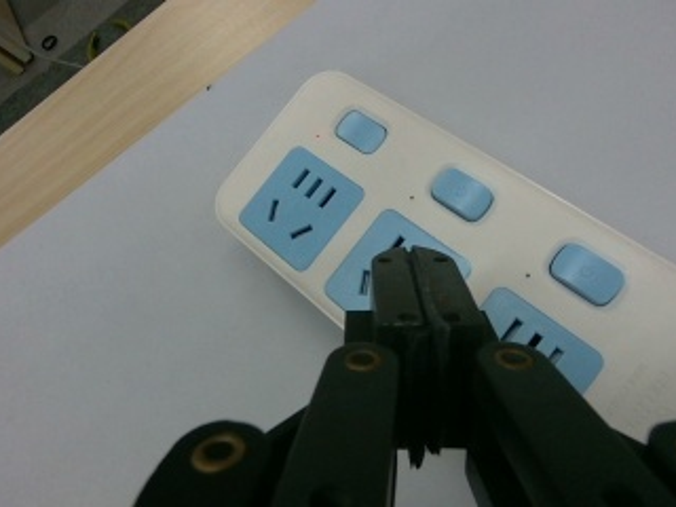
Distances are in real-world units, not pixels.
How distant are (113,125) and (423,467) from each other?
9.59 inches

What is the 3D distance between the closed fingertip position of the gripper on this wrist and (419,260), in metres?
0.008

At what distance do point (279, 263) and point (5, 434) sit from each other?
15.5cm

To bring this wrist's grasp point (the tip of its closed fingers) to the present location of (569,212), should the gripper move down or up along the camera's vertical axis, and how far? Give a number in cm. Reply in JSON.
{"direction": "up", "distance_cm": 1.9}

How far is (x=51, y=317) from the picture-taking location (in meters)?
0.217

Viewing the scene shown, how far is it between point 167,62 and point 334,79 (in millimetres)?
150

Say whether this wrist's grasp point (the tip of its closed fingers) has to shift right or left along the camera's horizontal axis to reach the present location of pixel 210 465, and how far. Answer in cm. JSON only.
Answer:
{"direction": "left", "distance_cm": 3.3}

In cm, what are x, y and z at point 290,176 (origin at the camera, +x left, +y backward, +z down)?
(1.6, -16.0, -2.7)

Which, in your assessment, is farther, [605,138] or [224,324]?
[224,324]

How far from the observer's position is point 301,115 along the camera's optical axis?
16.6cm

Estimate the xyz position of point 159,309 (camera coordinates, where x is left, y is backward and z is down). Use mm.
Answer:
(75, -199, 24)

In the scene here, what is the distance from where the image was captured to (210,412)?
17.9 centimetres

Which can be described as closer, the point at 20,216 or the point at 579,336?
the point at 579,336

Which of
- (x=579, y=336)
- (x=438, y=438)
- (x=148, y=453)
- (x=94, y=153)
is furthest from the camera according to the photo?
(x=94, y=153)

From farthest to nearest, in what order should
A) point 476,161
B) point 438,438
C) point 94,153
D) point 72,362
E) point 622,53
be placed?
point 94,153 → point 72,362 → point 622,53 → point 476,161 → point 438,438

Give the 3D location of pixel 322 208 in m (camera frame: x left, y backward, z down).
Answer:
(0.005, -0.152, -0.015)

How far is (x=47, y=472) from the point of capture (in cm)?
19.6

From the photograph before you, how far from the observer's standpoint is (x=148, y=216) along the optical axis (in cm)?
21.5

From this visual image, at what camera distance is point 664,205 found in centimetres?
14.4

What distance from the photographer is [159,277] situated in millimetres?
204

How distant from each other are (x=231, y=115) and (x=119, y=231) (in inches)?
2.92

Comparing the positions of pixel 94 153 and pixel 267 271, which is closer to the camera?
pixel 267 271

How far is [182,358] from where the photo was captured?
19.0cm

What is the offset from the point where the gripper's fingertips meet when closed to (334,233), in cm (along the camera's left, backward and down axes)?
(1.9, -3.6, -1.4)

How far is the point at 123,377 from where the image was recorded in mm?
196

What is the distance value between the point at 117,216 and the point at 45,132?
0.366 feet

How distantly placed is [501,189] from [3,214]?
28.1 cm
